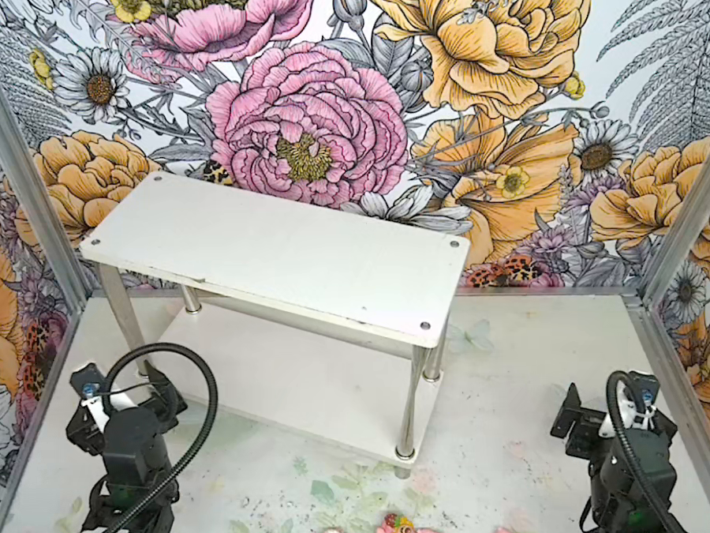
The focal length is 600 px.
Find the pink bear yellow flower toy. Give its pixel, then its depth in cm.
(402, 532), 87.6 cm
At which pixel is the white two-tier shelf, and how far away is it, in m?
(337, 324), 0.727 m
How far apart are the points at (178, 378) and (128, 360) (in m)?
0.425
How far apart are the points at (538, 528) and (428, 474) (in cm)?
18.6
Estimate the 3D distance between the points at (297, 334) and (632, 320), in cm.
67.3
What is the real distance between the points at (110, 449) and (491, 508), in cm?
59.1
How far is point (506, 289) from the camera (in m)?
1.293
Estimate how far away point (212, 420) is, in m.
0.639
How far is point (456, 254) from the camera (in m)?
0.804
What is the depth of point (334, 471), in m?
0.975
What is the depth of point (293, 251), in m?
0.801
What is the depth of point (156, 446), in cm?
64.9
